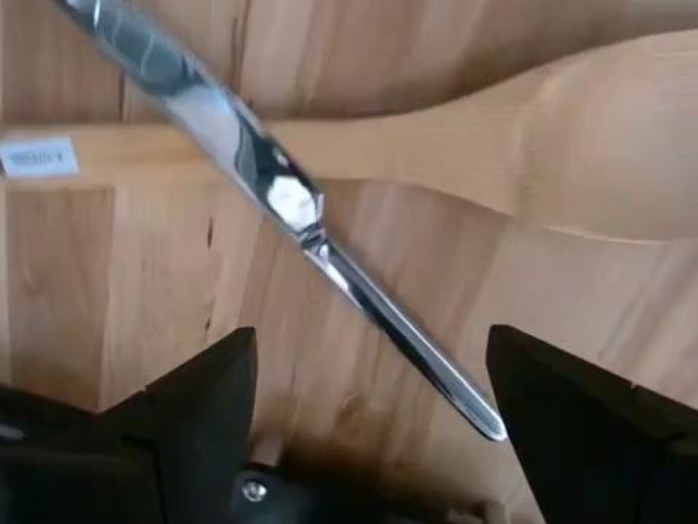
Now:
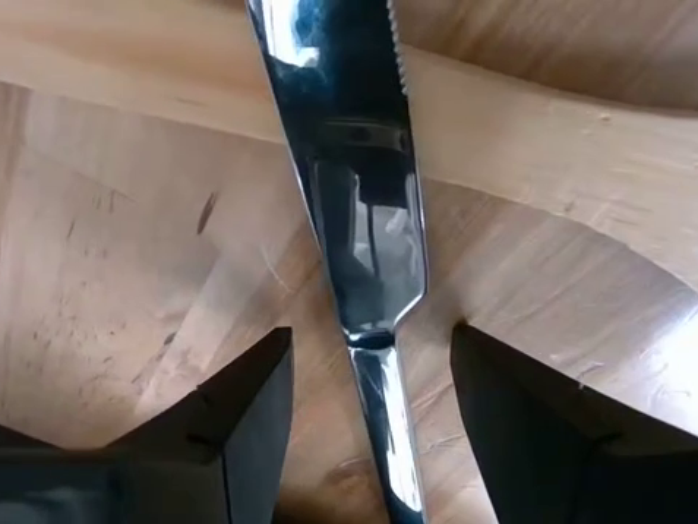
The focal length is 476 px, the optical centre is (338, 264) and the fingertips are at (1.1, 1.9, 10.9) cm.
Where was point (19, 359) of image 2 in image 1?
[126, 363]
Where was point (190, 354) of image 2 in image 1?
[223, 331]
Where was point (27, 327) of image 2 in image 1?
[128, 338]
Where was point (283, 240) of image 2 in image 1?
[254, 236]
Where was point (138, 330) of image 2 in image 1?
[189, 322]
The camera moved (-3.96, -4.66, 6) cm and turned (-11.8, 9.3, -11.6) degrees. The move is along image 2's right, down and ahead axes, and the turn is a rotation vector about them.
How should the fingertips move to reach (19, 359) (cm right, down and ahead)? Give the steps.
Match in image 1: (126, 363)
Lens distortion: small
With the camera's turn undone = (126, 363) rotated by (11.8, -9.3, 11.6) degrees = (22, 212)
Disparity in y = 212 - 359 = -147 px
Pixels from centre = 212 - 264 = -52 px
Depth = (focal length · move down - pixels from centre · move ahead) / disparity = (476 · (-4.66) - (-52) · 6) / (-147) = (-2218.16 - (-312)) / (-147) = -1906.16 / (-147) = 13.0 cm
Right of the camera = (x - centre x) · depth / focal length = (19 - 338) · 13.0 / 476 = -8.7 cm
Down from the camera = (y - centre y) · depth / focal length = (359 - 264) · 13.0 / 476 = 2.6 cm
Offset = (right, down, depth) - fingertips = (-8.7, 2.6, 13.0) - (1.1, 1.9, 10.9) = (-9.8, 0.7, 2.1) cm
Between the fingers? no
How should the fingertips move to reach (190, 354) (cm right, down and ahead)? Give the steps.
Match in image 1: (223, 331)
Lens distortion: small
With the camera's turn undone = (223, 331) rotated by (11.8, -9.3, 11.6) degrees = (136, 200)
Disparity in y = 200 - 354 = -154 px
Pixels from centre = 200 - 264 = -64 px
Depth = (focal length · move down - pixels from centre · move ahead) / disparity = (476 · (-4.66) - (-64) · 6) / (-154) = (-2218.16 - (-384)) / (-154) = -1834.16 / (-154) = 11.9 cm
Right of the camera = (x - centre x) · depth / focal length = (190 - 338) · 11.9 / 476 = -3.7 cm
Down from the camera = (y - centre y) · depth / focal length = (354 - 264) · 11.9 / 476 = 2.2 cm
Offset = (right, down, depth) - fingertips = (-3.7, 2.2, 11.9) - (1.1, 1.9, 10.9) = (-4.8, 0.3, 1.0) cm
Between the fingers? maybe
